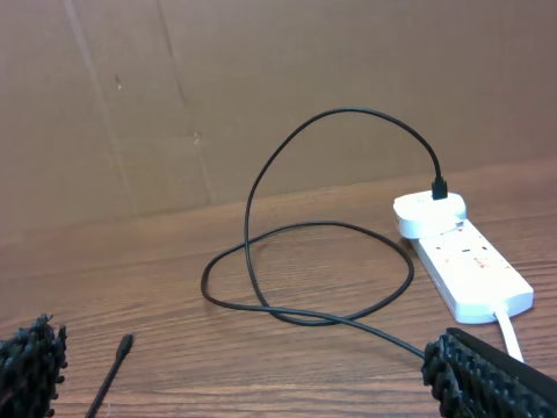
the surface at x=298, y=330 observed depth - 35 centimeters.
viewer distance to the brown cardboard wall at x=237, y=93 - 58 centimeters.
